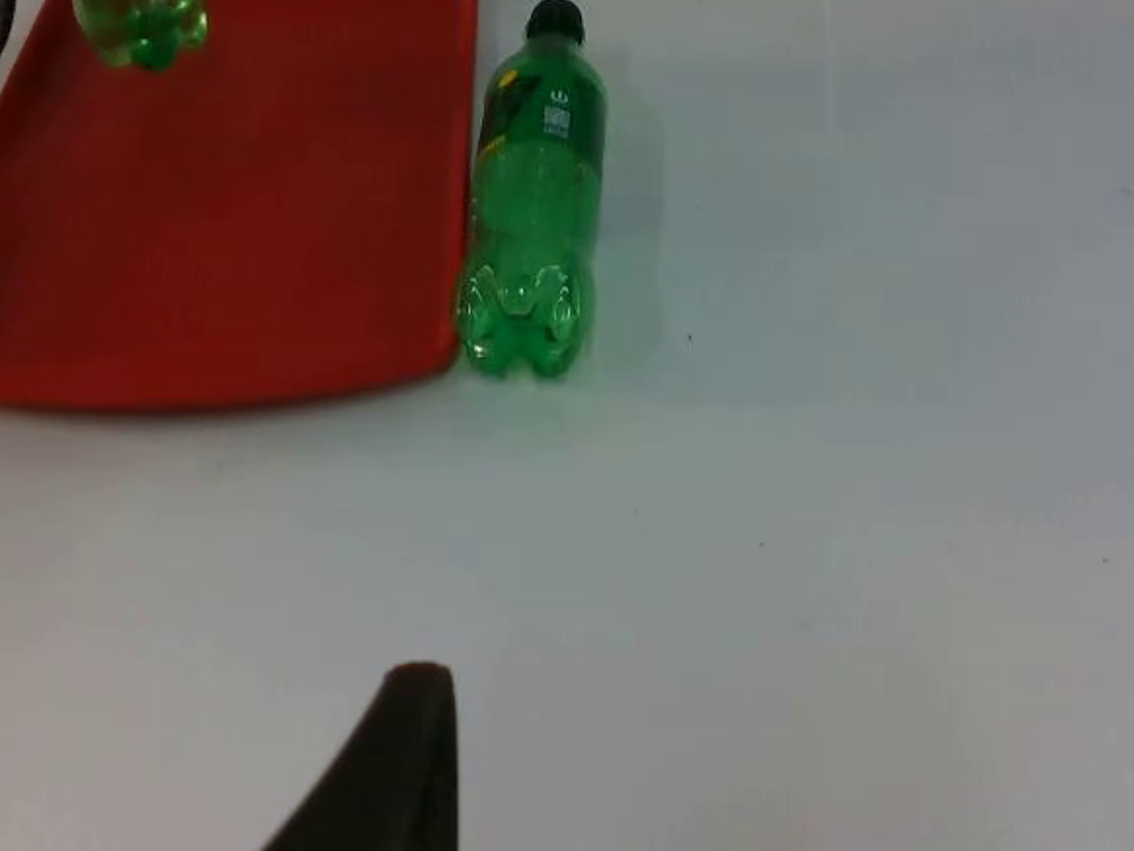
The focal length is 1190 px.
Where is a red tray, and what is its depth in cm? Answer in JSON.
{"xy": [229, 227], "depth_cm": 58.9}
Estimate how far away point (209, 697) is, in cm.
42.6
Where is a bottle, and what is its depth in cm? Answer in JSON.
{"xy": [524, 295], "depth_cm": 48.1}
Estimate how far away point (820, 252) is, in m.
0.56
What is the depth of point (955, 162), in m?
0.59
